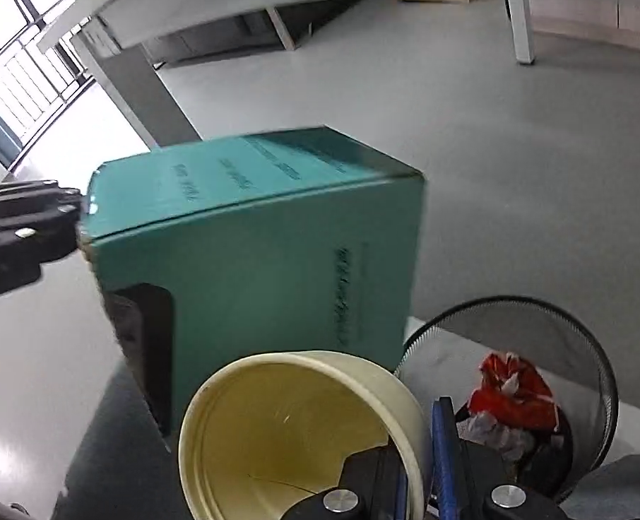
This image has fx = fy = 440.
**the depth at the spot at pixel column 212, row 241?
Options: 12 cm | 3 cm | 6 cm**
12 cm

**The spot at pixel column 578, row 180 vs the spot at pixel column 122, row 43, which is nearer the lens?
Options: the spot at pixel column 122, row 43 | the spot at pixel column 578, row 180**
the spot at pixel column 122, row 43

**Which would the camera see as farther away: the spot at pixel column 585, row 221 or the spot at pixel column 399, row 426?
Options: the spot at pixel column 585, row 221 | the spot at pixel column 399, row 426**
the spot at pixel column 585, row 221

